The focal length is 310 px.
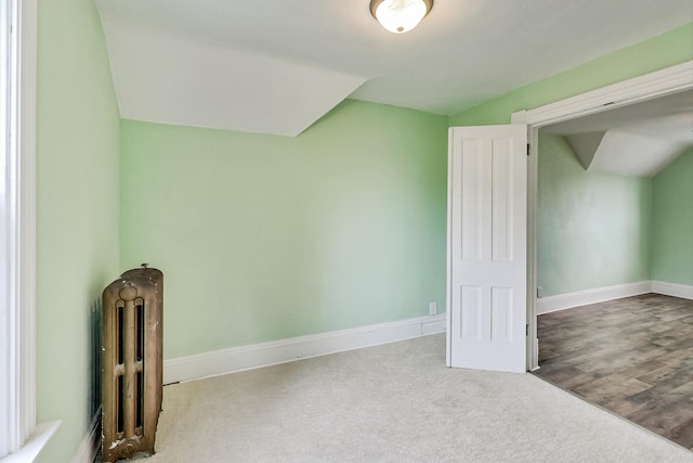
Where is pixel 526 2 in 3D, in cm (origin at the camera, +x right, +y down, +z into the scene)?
(94, -119, 163)

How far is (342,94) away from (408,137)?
1.01m

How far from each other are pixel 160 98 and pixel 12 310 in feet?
5.72

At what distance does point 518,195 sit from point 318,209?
1.68 m

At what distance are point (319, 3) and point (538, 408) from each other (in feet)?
9.10

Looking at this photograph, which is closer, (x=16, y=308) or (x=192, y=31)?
(x=16, y=308)

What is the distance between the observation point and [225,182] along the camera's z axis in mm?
2551

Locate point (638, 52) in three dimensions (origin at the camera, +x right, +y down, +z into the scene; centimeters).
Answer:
(185, -113, 199)

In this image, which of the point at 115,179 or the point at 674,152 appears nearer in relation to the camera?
the point at 115,179

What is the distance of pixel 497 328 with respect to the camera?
2615mm

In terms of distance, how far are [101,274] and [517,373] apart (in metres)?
3.04

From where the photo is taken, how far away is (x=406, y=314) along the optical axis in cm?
329

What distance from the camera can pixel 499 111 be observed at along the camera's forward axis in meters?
2.88

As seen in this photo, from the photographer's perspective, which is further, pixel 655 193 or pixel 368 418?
pixel 655 193

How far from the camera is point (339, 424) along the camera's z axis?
190cm

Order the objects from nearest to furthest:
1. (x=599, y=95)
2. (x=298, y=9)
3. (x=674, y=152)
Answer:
1. (x=298, y=9)
2. (x=599, y=95)
3. (x=674, y=152)

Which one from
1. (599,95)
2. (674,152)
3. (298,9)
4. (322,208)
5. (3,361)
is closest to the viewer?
(3,361)

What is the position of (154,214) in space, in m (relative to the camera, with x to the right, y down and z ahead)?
(-1.45, -0.13, 2.36)

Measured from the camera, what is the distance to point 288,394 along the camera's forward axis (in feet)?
7.38

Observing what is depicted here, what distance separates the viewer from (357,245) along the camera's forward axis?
3.05 metres

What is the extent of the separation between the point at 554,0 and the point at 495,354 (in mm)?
2431

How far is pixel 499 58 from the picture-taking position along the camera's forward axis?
2201 millimetres

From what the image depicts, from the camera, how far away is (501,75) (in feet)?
8.09
